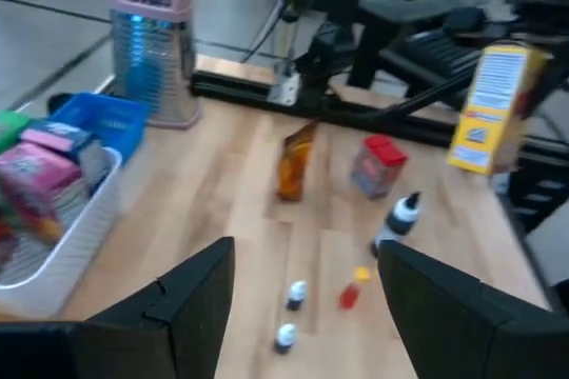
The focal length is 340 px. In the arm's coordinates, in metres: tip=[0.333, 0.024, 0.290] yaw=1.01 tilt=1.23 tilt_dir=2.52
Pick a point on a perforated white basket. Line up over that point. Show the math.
Perforated white basket: pixel (28, 293)
Spot straight below the gripper: below the image
Offset right in the image ≈ -0.194 m
Offset up in the image ≈ 0.094 m
Image right, in the arm's axes = (cos(yaw), sin(yaw)) = (cos(1.01), sin(1.01)) = (0.532, 0.847)
Image up, in the arm's axes = (-sin(yaw), cos(yaw)) = (-0.847, 0.532)
Move = offset right · image right + offset up · image up = -0.194 · (0.532, 0.847) + 0.094 · (-0.847, 0.532) = (-0.183, -0.114) m
Target = tip + move = (0.333, 0.024) + (-0.183, -0.114) = (0.150, -0.090) m
Distance to move = √((-0.183)² + (-0.114)²) = 0.216 m
Already lined up (within 0.02 m)? 0.216 ≥ 0.02, so no
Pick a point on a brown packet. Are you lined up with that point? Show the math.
Brown packet: pixel (298, 142)
Spot straight below the gripper: below the image
Offset right in the image ≈ 0.043 m
Offset up in the image ≈ 0.332 m
Image right, in the arm's axes = (cos(yaw), sin(yaw)) = (cos(1.01), sin(1.01)) = (0.532, 0.847)
Image up, in the arm's axes = (-sin(yaw), cos(yaw)) = (-0.847, 0.532)
Move = offset right · image right + offset up · image up = 0.043 · (0.532, 0.847) + 0.332 · (-0.847, 0.532) = (-0.258, 0.213) m
Target = tip + move = (0.333, 0.024) + (-0.258, 0.213) = (0.075, 0.237) m
Distance to move = √((-0.258)² + 0.213²) = 0.335 m
Lined up (within 0.02 m)? 0.335 ≥ 0.02, so no
